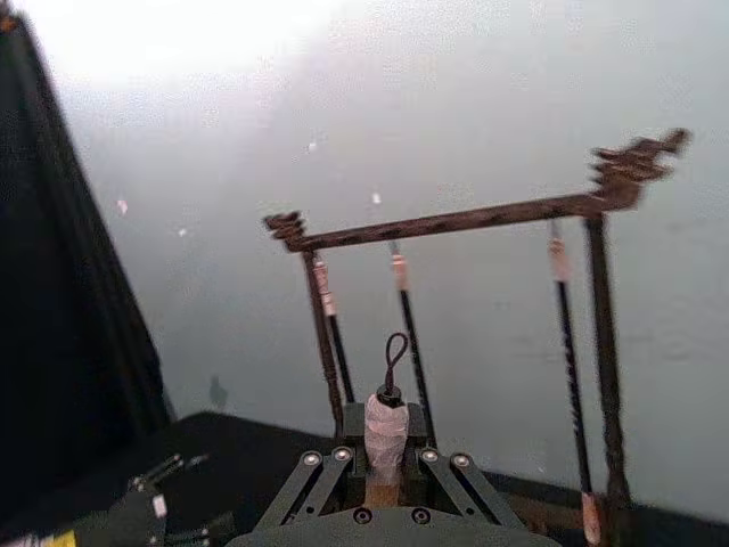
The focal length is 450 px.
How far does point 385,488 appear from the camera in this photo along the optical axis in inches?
5.65

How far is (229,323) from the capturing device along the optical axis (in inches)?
31.75

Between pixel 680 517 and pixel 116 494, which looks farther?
pixel 116 494

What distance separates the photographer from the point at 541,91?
412 mm

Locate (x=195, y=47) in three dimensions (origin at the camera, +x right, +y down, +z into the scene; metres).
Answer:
(-0.245, -0.334, 0.654)

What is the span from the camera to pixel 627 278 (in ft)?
1.359

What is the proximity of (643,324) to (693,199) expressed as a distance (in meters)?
0.120

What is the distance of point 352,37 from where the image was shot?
0.506m

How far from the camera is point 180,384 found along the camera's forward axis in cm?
97.7

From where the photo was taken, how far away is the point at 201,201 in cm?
75.1

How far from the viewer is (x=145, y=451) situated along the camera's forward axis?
82.0 cm

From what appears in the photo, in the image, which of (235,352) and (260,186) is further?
(235,352)

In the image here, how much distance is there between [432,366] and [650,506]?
0.876ft

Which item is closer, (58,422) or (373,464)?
(373,464)

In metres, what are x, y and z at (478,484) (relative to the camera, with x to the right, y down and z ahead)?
(0.032, 0.058, 0.123)

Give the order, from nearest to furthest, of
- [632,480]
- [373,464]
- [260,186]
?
[373,464] → [632,480] → [260,186]

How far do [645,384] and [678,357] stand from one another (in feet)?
0.136

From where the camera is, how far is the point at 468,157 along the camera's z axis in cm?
46.9

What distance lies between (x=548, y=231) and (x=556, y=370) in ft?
0.500

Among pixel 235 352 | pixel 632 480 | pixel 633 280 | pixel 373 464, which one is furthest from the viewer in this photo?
pixel 235 352

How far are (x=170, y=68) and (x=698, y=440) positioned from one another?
83.1 centimetres

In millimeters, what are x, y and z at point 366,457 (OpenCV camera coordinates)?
(1, 57, 140)

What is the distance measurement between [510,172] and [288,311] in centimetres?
40.2
